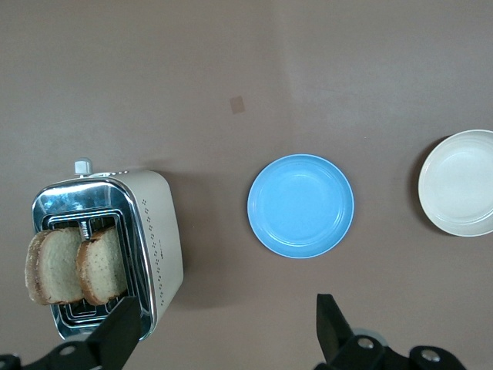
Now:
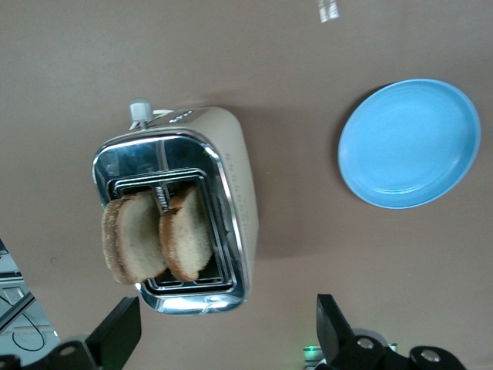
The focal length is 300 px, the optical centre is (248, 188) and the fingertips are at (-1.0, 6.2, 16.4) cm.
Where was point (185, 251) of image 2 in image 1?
[98, 276]
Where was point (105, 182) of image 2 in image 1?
[41, 217]
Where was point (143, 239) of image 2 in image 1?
[64, 266]
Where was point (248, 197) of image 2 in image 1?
[167, 241]
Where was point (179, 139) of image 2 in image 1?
[103, 184]
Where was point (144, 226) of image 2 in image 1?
[67, 255]
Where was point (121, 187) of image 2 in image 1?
[53, 222]
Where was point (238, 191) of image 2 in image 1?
[151, 230]
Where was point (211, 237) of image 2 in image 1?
[125, 269]
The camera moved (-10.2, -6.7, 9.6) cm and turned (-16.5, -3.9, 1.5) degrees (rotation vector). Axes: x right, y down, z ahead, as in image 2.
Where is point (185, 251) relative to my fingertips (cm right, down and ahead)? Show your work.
Same point in image 1: (98, 276)
Lens distortion: small
Without the rotation = (98, 276) rotated by (16.5, 3.9, -1.5) degrees = (129, 189)
Shift in y = 189 - 251 = -62 px
Pixels from centre = 189 - 188 = 1 px
Depth = (focal length * move down - pixels from centre * move ahead) / shift = (300 * (-6.7) - 1 * 9.6) / (-62) = (-2010 - 9.6) / (-62) = -2019.6 / (-62) = 32.6 cm
Right of the camera = (x - centre x) * depth / focal length = (185 - 248) * 32.6 / 300 = -6.8 cm
Down from the camera = (y - centre y) * depth / focal length = (251 - 188) * 32.6 / 300 = 6.8 cm
Offset = (right, down, depth) - fingertips = (-6.8, 6.8, 32.6) - (-1.0, 6.2, 16.4) = (-5.8, 0.6, 16.2) cm
Between the fingers? no
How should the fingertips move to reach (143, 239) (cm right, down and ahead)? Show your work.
Same point in image 1: (64, 266)
Lens distortion: small
Without the rotation = (64, 266) rotated by (16.5, 3.9, -1.5) degrees = (97, 181)
Shift in y = 181 - 239 = -58 px
Pixels from centre = 181 - 188 = -7 px
Depth = (focal length * move down - pixels from centre * move ahead) / shift = (300 * (-6.7) - (-7) * 9.6) / (-58) = (-2010 - (-67.2)) / (-58) = -1942.8 / (-58) = 33.5 cm
Right of the camera = (x - centre x) * depth / focal length = (143 - 248) * 33.5 / 300 = -11.7 cm
Down from the camera = (y - centre y) * depth / focal length = (239 - 188) * 33.5 / 300 = 5.7 cm
Offset = (right, down, depth) - fingertips = (-11.7, 5.7, 33.5) - (-1.0, 6.2, 16.4) = (-10.7, -0.5, 17.1) cm
Between the fingers? no
